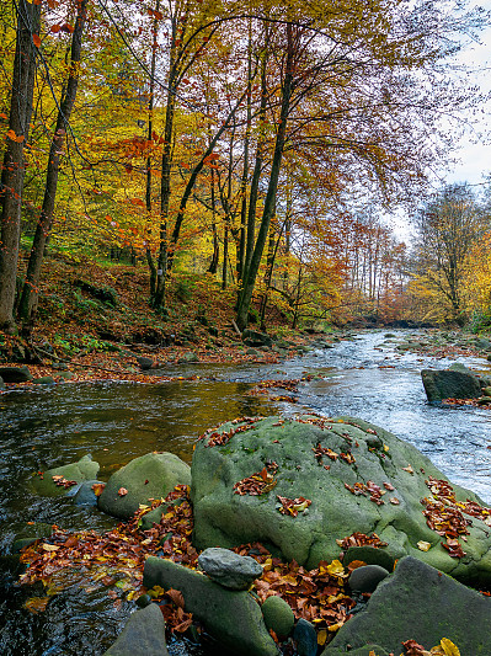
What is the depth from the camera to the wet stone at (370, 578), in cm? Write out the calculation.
Opposite edges: (349, 575), (388, 575)
True size across the line of sight ~ 24.9 cm
Size in pixels = 388 - 349 = 39 px
Focal length ~ 410 px
Distance = focal length * true size / size in pixels = 410 * 24.9 / 39 = 261.8 cm
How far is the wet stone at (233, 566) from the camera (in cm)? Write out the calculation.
Opposite edges: (198, 556), (259, 577)
True size across the line of sight ~ 38.7 cm
Size in pixels = sqrt((259 - 198)**2 + (577 - 556)**2) = 65 px
Distance = focal length * true size / size in pixels = 410 * 38.7 / 65 = 244.1 cm
